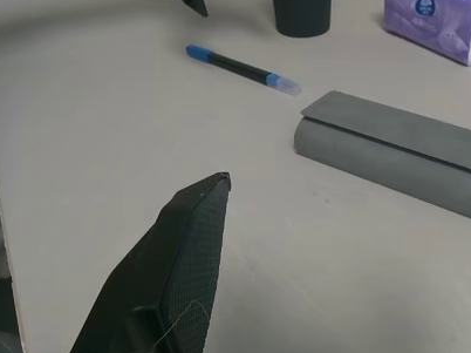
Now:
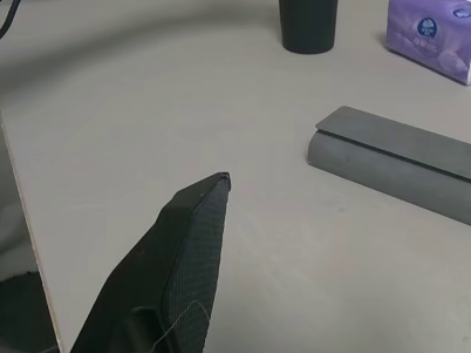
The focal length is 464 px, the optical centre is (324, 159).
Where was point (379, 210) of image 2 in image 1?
[367, 201]
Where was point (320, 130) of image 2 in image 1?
[306, 117]
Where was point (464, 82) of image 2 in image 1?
[465, 63]
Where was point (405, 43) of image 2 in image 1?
[404, 24]
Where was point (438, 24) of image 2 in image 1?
[436, 1]
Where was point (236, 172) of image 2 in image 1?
[220, 163]
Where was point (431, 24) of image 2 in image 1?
[429, 2]
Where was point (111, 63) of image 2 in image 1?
[99, 51]
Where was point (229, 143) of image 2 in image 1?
[214, 132]
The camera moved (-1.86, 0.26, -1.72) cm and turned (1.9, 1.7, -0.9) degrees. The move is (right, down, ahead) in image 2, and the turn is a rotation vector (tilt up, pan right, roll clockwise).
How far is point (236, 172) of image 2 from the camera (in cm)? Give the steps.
In image 1: (220, 163)
Lens distortion: small
With the camera's turn undone = (220, 163) rotated by (-1.9, -1.7, 0.9) degrees = (205, 177)
Disparity in x = 205 - 236 = -31 px
Pixels from centre = 205 - 324 = -119 px
Depth = (focal length * move right - pixels from centre * move ahead) / disparity = (464 * (-1.86) - (-119) * (-1.72)) / (-31) = (-863.04 - 204.68) / (-31) = -1067.72 / (-31) = 34.4 cm
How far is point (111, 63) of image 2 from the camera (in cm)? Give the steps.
In image 1: (99, 51)
Lens distortion: small
With the camera's turn undone = (99, 51) rotated by (-1.9, -1.7, 0.9) degrees = (85, 62)
Disparity in x = 85 - 111 = -26 px
Pixels from centre = 85 - 324 = -239 px
Depth = (focal length * move right - pixels from centre * move ahead) / disparity = (464 * (-1.86) - (-239) * (-1.72)) / (-26) = (-863.04 - 411.08) / (-26) = -1274.12 / (-26) = 49.0 cm
